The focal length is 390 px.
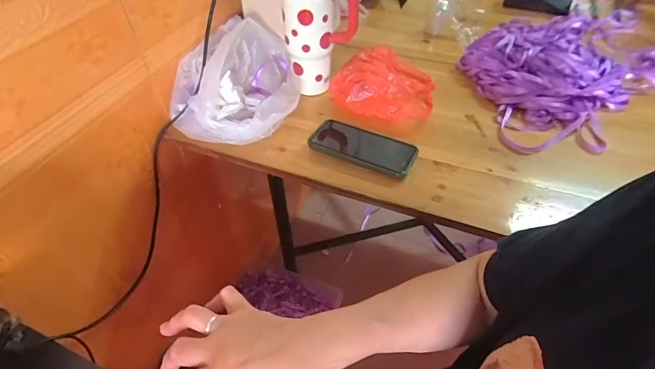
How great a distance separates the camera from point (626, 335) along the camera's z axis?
226mm

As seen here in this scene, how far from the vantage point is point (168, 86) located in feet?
2.213

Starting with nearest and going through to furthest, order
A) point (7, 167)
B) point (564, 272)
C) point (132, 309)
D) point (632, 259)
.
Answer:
point (632, 259), point (564, 272), point (7, 167), point (132, 309)

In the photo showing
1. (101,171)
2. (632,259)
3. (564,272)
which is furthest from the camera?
(101,171)

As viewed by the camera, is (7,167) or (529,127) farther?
(529,127)

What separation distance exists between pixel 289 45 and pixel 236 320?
485 mm

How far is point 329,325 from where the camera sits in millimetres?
348

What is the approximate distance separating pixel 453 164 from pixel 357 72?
240 millimetres

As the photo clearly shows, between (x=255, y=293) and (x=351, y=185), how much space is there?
672 millimetres

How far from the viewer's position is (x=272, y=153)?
0.635 meters

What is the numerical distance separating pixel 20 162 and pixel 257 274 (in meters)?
0.755

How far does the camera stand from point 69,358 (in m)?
0.396

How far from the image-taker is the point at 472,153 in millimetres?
621

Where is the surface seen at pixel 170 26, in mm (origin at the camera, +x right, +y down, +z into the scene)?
(-262, -264, 658)

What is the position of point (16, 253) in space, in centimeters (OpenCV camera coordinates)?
(-39.6, 8.7, 50.1)

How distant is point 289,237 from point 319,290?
17.6 centimetres

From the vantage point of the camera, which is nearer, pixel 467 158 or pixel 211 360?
pixel 211 360

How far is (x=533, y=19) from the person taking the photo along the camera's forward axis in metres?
0.924

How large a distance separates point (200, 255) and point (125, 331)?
0.236m

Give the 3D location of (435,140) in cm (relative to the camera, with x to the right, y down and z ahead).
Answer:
(17.4, -7.1, 63.4)

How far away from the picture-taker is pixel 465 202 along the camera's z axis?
552 mm

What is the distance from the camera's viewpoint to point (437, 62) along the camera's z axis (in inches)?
31.69

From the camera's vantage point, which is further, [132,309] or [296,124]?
[132,309]
